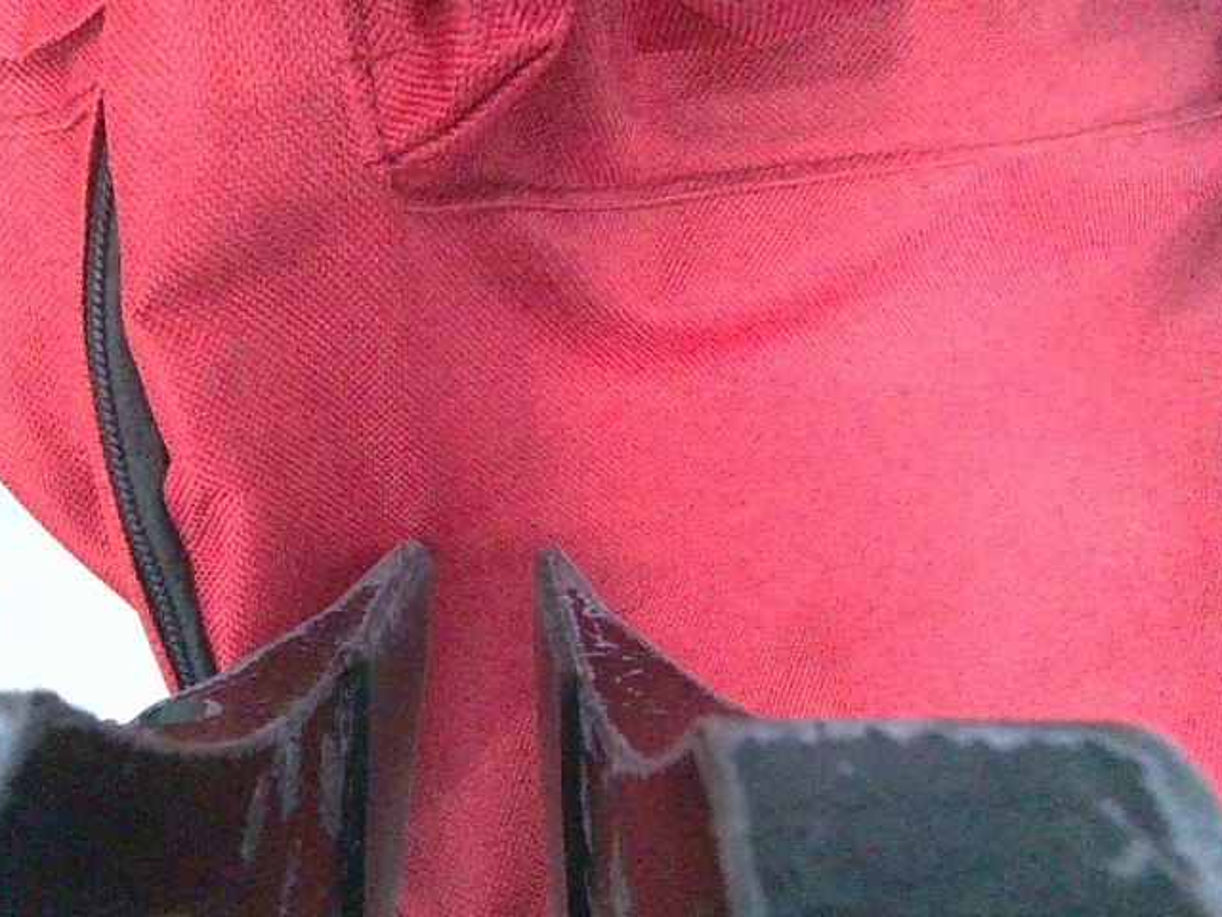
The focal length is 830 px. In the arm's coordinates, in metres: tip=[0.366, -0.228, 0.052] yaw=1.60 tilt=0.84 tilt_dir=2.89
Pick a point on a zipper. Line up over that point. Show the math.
Zipper: at (130, 438)
Spot straight below the gripper: (477, 558)
Offset right in the picture ≈ -0.056 m
Offset up in the picture ≈ 0.023 m
Picture right, in the arm's axes = (cos(yaw), sin(yaw)) = (cos(1.60), sin(1.60)) = (-0.029, 1.000)
Picture up, in the arm's axes = (-sin(yaw), cos(yaw)) = (-1.000, -0.029)
Move = offset right × picture right + offset up × picture up = -0.056 × (-0.029, 1.000) + 0.023 × (-1.000, -0.029) = (-0.021, -0.057) m
Target = tip + move = (0.366, -0.228) + (-0.021, -0.057) = (0.345, -0.285) m
Length of the move = √((-0.021)² + (-0.057)²) = 0.061 m
Lined up to begin with (within 0.02 m)? 0.061 ≥ 0.02, so no
